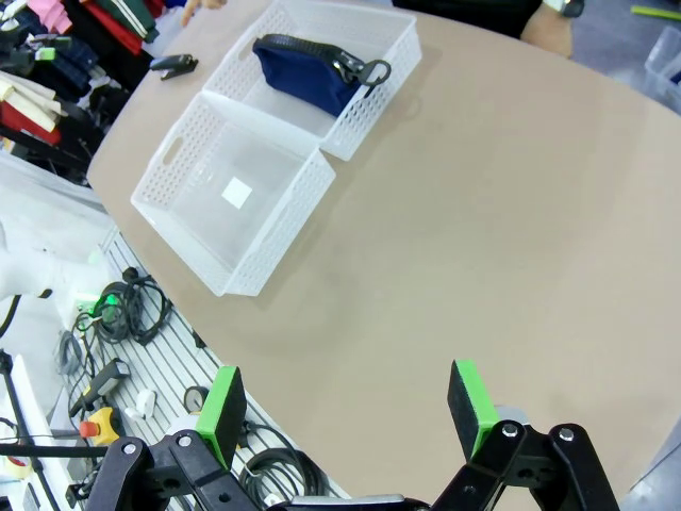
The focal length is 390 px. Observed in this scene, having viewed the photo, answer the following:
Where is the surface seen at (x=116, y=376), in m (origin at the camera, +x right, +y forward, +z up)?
(-0.505, 0.742, -0.255)

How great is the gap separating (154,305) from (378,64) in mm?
668

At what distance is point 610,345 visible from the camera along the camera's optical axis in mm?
312

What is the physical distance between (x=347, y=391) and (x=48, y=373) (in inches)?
57.30

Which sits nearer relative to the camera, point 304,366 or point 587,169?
point 587,169

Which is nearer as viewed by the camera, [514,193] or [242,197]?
[514,193]

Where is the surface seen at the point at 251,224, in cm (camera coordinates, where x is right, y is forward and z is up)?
(-12.6, 53.4, 5.5)

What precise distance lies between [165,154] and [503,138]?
1.652 feet

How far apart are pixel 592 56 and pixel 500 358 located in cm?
161.8

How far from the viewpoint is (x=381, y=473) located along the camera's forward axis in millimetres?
377

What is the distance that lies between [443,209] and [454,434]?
0.805 feet

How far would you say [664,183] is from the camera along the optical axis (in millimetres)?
315

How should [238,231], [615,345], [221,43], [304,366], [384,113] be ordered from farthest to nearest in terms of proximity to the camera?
[221,43] > [238,231] > [384,113] > [304,366] > [615,345]

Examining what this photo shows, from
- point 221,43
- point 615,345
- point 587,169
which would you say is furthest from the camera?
point 221,43

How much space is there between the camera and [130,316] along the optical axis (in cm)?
78.3

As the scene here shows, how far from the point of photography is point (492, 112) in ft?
1.39

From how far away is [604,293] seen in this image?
327 millimetres

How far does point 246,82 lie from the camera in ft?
1.98

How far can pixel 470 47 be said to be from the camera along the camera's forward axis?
0.46 meters

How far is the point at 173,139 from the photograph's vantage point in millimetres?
566

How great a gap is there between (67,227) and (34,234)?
0.20m

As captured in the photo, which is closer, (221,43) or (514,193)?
(514,193)

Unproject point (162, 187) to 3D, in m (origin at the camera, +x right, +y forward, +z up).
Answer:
(-0.300, 0.593, 0.126)
